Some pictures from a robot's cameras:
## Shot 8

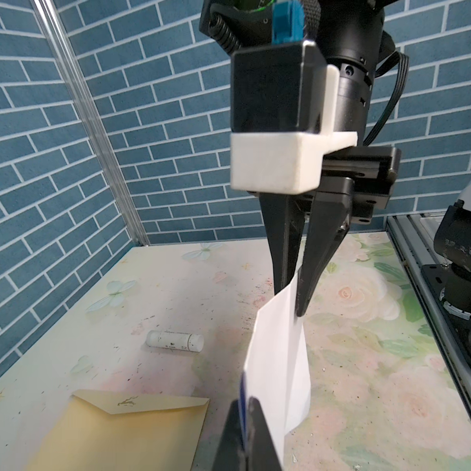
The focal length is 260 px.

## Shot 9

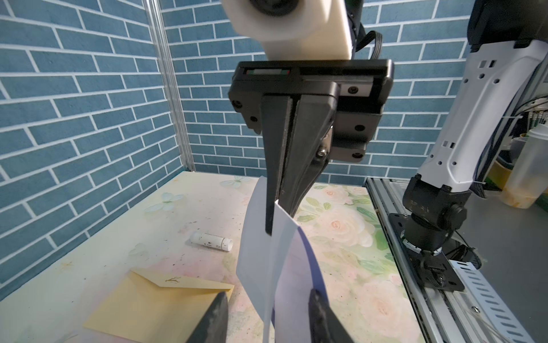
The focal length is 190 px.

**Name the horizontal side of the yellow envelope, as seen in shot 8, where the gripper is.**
right

